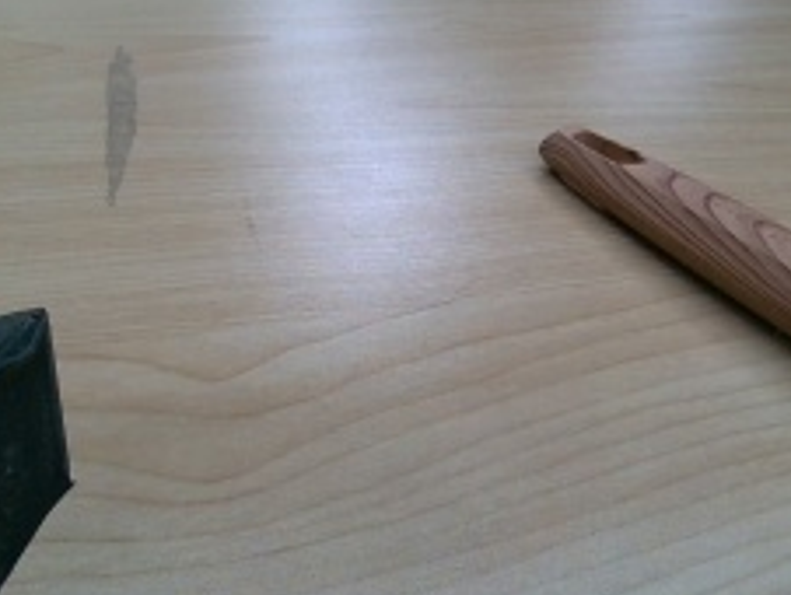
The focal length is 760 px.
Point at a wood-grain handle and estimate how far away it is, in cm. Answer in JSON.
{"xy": [775, 271], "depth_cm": 17.3}
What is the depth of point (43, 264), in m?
0.182
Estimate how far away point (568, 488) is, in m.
0.145
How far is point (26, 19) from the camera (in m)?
0.276
